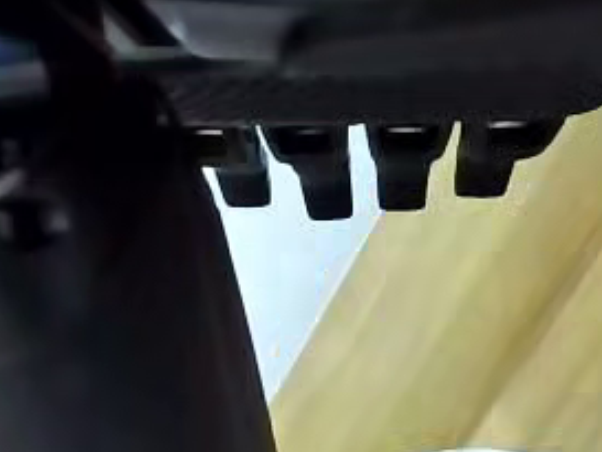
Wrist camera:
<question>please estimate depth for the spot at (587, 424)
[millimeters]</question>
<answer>It's 173 mm away.</answer>
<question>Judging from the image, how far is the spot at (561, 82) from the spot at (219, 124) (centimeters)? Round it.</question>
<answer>4 cm or so.</answer>
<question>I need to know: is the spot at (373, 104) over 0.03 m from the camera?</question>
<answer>yes</answer>
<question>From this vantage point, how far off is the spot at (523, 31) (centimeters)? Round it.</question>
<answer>Estimated at 6 cm.</answer>
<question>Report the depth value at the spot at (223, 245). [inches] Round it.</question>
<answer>It's roughly 3 in from the lens.</answer>
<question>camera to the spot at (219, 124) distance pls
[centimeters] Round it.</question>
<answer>That's 8 cm.</answer>
